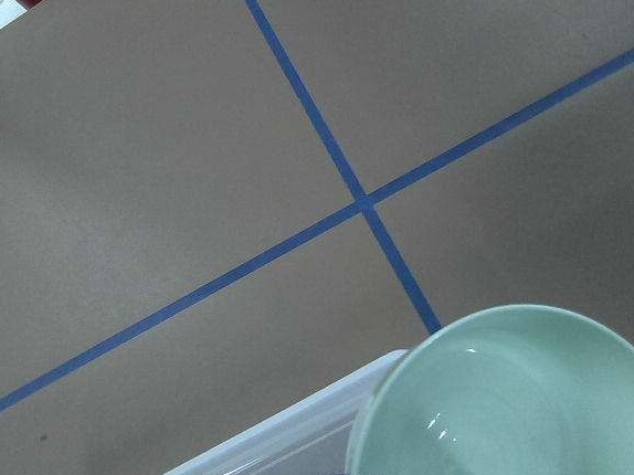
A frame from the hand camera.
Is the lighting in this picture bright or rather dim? Rather dim and muted
I want to know how far the pale mint-green round bowl at 515,403 is from the point at 217,271. Give it in inches. Tell me briefly. I'd say 9.9 inches.
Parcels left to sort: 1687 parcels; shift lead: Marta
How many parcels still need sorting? There are 1687 parcels left to sort.
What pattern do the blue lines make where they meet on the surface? A cross shape
The pale mint-green round bowl at 515,403 nearer to the lens than the point at 127,349? Yes
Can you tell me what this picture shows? A pale mint-green round bowl and a whitish plastic-looking object sit at the bottom of a greyish-brown surface crossed by blue lines, with a bit of something red in the top left corner.
